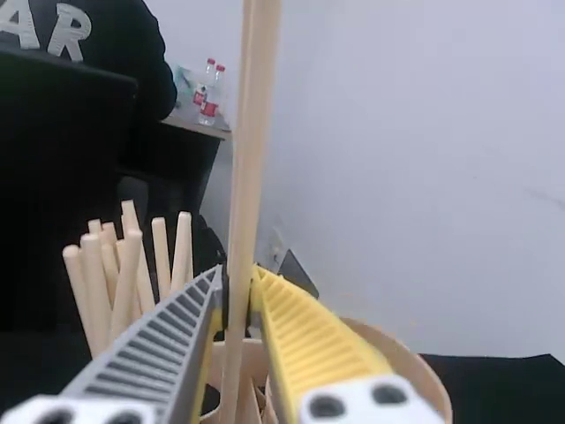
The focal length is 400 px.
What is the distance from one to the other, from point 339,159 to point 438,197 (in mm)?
301

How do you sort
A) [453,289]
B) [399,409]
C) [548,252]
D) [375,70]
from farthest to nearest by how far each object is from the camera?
1. [375,70]
2. [453,289]
3. [548,252]
4. [399,409]

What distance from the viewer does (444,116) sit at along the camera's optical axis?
2.417ft

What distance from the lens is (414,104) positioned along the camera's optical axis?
79.6 cm

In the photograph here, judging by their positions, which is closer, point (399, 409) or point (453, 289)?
point (399, 409)

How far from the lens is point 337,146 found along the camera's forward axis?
39.10 inches

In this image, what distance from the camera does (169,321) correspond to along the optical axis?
3.86 inches

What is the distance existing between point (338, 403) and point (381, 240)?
0.793 meters

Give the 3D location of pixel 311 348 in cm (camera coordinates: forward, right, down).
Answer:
(9.1, 0.9, 3.2)

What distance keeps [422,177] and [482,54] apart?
230 mm

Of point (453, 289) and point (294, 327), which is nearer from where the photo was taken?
point (294, 327)

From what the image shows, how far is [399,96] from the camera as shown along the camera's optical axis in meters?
0.832

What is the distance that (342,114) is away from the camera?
0.984 m

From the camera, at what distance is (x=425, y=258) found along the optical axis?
739 millimetres

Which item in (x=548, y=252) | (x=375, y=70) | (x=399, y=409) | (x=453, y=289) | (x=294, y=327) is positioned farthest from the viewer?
(x=375, y=70)

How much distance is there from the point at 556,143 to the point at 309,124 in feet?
2.067

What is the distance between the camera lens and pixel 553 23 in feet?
1.918

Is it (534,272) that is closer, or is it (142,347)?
(142,347)

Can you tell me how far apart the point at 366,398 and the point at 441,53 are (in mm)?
804

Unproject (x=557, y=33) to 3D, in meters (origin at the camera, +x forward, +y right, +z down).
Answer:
(0.578, 0.413, -0.252)

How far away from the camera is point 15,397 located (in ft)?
1.007

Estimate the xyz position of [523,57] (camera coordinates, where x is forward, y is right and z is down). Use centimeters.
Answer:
(62.2, 38.8, -23.0)

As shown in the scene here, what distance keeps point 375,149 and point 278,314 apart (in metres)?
0.821
